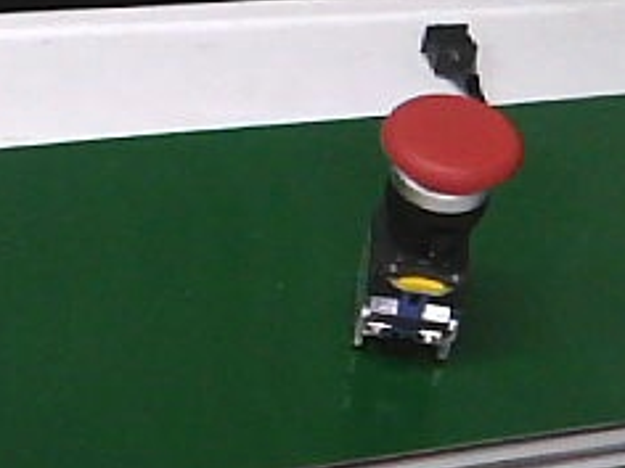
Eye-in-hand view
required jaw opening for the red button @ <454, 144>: 0.037 m
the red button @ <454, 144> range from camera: 0.342 m
